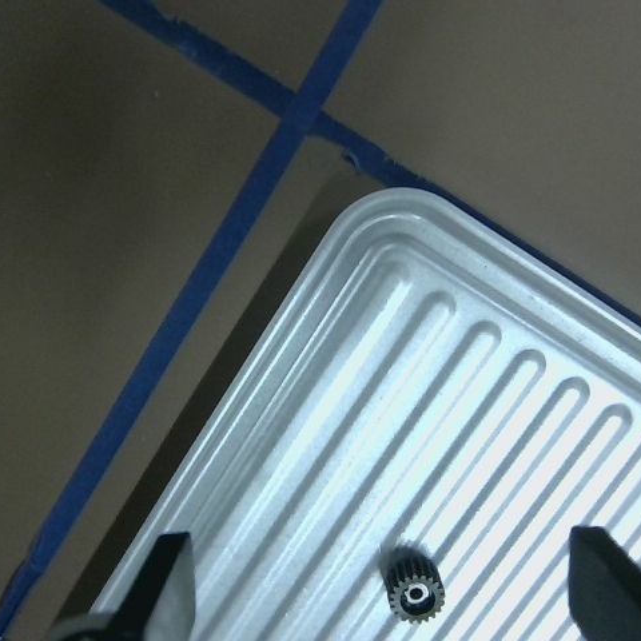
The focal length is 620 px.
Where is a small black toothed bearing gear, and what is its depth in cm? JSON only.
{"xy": [413, 581], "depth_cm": 23.1}
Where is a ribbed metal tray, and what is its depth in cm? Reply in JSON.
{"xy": [437, 397], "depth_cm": 22.9}
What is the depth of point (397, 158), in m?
0.21
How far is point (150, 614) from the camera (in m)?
0.11
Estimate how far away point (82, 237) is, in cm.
21.8
